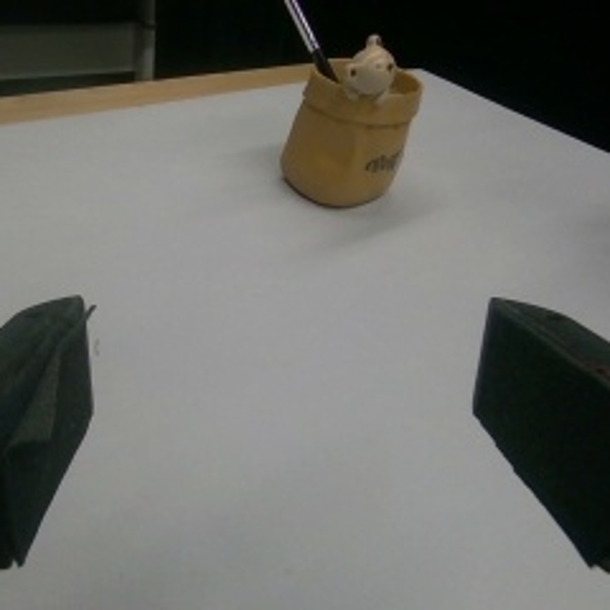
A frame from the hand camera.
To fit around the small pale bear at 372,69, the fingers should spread 1.0 inches.
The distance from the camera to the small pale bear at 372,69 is 12.4 inches.
